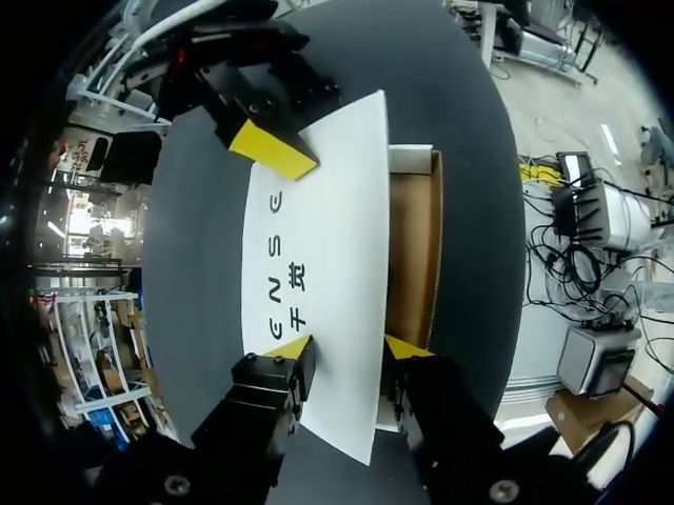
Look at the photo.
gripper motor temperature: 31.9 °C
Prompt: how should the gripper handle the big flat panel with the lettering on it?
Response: Grip it lightly by the edge and keep it supported so it doesn't bend or crease.

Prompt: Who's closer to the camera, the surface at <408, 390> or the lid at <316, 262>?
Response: The surface at <408, 390>

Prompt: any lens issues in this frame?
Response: Yes, there's strong fisheye distortion and the corners are dark from vignetting.

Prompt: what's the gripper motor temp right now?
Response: The gripper motor is at 31.9 °C.

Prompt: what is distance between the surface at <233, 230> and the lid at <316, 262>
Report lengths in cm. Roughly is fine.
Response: 18 centimetres

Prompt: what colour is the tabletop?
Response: dark grey

